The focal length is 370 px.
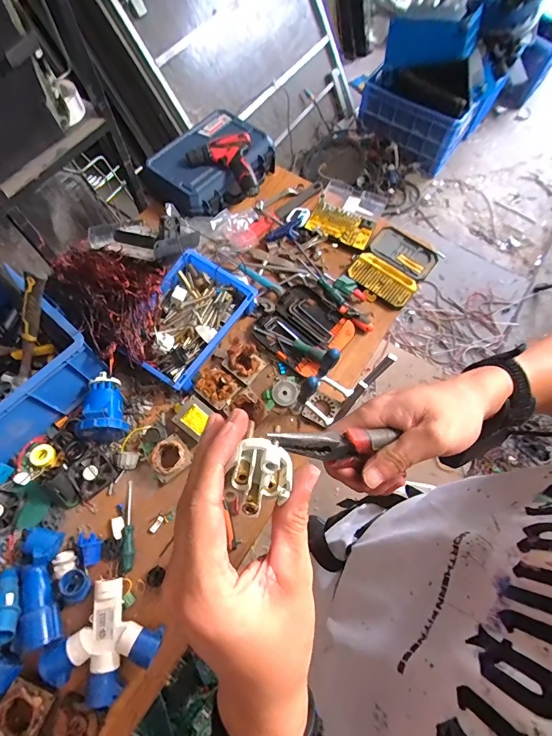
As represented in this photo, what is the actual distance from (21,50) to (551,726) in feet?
4.156

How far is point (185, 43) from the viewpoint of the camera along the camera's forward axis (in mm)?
1636

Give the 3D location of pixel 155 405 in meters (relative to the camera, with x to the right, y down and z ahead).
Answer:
(-0.292, 0.091, 0.889)

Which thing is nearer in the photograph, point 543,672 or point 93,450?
point 543,672

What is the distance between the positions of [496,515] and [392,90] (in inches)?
107.12

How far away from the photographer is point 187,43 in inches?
64.95

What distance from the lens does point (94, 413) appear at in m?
0.767

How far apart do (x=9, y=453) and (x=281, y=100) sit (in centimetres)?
222.7

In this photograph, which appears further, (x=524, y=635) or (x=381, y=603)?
(x=381, y=603)

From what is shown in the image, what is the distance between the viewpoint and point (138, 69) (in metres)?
1.571

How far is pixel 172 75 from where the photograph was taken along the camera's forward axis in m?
1.611

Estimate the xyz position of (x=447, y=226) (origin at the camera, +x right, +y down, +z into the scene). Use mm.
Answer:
(1099, -904, 2352)

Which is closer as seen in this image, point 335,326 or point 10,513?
point 10,513

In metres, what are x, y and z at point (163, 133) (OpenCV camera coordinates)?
(-0.546, -1.143, 1.792)

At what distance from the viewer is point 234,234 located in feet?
3.494

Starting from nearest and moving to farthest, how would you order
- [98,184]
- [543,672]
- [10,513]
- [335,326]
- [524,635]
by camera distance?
[543,672] → [524,635] → [10,513] → [335,326] → [98,184]

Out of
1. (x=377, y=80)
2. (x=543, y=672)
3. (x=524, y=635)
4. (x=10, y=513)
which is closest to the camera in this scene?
(x=543, y=672)

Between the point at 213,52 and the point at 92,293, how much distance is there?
170.2 cm

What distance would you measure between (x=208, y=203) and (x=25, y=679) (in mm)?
1128

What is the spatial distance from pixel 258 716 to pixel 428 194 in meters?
2.845

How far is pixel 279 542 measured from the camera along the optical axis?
0.190 m

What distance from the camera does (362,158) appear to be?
228.4cm

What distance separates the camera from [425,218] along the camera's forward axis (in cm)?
236.2
